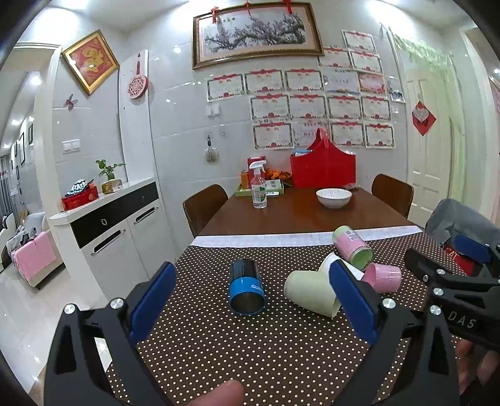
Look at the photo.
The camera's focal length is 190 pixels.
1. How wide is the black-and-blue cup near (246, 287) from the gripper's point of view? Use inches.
2.6 inches
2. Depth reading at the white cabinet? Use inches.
40.3 inches
